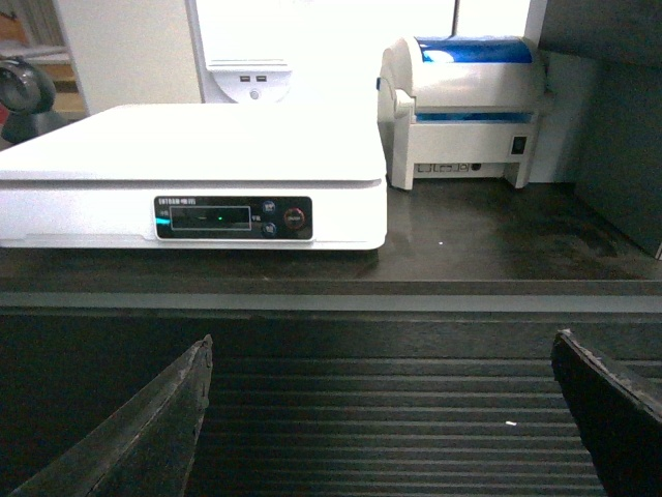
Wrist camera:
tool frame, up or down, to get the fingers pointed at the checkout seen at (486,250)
down
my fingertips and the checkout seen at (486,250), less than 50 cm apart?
yes
